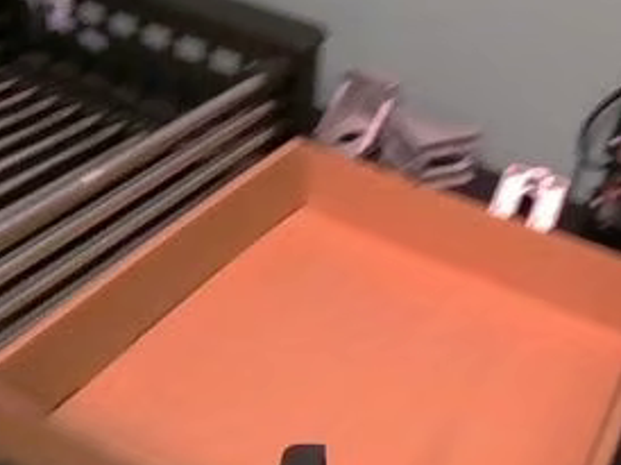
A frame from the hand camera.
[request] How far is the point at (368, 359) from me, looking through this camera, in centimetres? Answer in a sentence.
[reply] The depth of the point at (368, 359) is 38.7 centimetres.
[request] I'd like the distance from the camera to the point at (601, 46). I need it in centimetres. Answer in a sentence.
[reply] The distance between the lens and the point at (601, 46) is 45.9 centimetres.
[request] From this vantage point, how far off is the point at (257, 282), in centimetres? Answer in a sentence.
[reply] Along the camera's viewing axis, the point at (257, 282) is 42.7 centimetres out.
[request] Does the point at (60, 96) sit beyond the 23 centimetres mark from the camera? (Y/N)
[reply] Y
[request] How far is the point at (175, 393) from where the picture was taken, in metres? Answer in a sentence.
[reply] From where the picture was taken, the point at (175, 393) is about 0.369 metres away.
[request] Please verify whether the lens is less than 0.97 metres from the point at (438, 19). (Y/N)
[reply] Y
